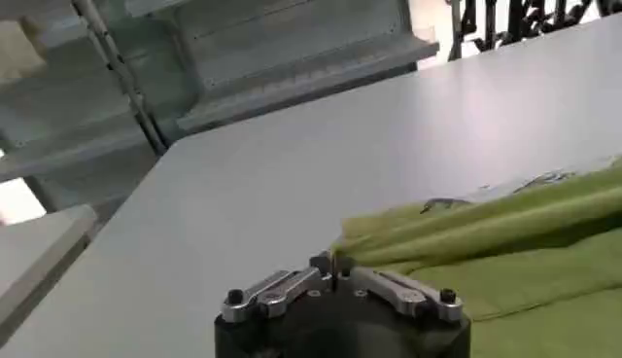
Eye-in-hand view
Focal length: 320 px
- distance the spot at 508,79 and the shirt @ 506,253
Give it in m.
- 0.360 meters
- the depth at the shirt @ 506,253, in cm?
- 22.8 centimeters
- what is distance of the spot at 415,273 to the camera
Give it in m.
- 0.234 meters
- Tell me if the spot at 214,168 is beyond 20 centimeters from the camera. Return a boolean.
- true
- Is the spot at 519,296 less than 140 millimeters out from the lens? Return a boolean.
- false
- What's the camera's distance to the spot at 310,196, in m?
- 0.359 meters
